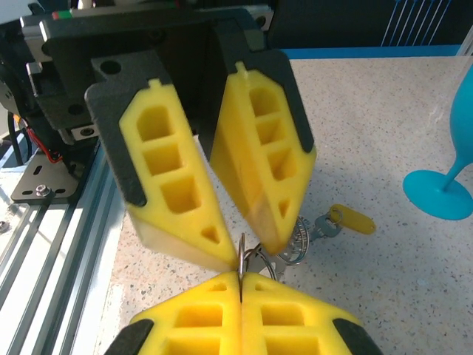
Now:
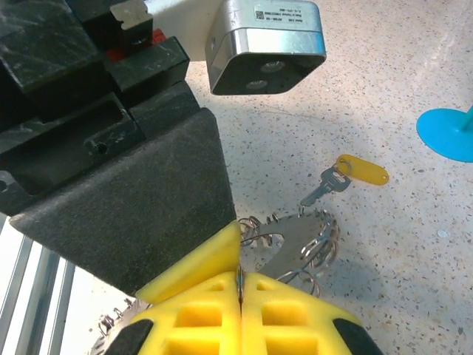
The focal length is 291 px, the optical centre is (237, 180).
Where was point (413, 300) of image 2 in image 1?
[392, 341]
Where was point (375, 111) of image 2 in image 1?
[367, 168]
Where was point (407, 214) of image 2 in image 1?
[390, 261]
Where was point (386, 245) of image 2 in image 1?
[369, 289]
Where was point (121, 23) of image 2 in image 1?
moved
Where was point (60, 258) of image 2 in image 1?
[78, 276]
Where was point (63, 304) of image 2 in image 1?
[77, 318]
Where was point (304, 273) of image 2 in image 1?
hidden
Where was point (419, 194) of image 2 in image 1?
[402, 245]
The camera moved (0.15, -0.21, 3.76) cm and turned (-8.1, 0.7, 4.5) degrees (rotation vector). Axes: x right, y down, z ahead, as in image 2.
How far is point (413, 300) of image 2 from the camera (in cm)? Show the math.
In image 1: (392, 341)
Lens distortion: small
With the camera's turn undone = (392, 341) rotated by (8.1, -0.7, -4.5) degrees = (388, 279)
Shift in x = 388 − 413 = -25 px
Pixels from centre = 388 − 237 = 151 px
Depth = (focal length × move right − pixels from centre × move ahead) ÷ shift = (291 × 0.15 − 151 × 3.76) ÷ (-25) = (43.65 − 567.76) ÷ (-25) = -524.11 ÷ (-25) = 21.0 cm
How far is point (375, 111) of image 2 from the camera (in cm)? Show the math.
In image 1: (367, 168)
Lens distortion: small
With the camera's turn undone = (367, 168) rotated by (8.1, -0.7, -4.5) degrees = (362, 116)
Shift in x = 362 − 375 = -13 px
Pixels from centre = 362 − 237 = 125 px
Depth = (focal length × move right − pixels from centre × move ahead) ÷ shift = (291 × 0.15 − 125 × 3.76) ÷ (-13) = (43.65 − 470) ÷ (-13) = -426.35 ÷ (-13) = 32.8 cm
